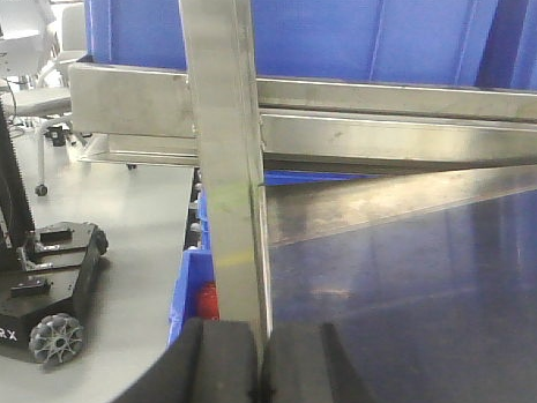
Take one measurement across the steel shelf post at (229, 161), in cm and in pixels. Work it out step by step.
Real span ≈ 6.4 cm
Edges: (200, 164), (262, 159)
Span in pixels = sqrt((262 - 200)^2 + (164 - 159)^2) = 62 px
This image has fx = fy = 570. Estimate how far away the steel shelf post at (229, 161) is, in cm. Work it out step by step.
Depth = focal length * real span / span in pixels = 570 * 6.4 / 62 = 58.8 cm
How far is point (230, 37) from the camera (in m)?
0.530
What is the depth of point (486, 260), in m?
0.427
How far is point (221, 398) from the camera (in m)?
0.088
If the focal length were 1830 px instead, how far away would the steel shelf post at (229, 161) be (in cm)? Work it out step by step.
Depth = focal length * real span / span in pixels = 1830 * 6.4 / 62 = 188.9 cm
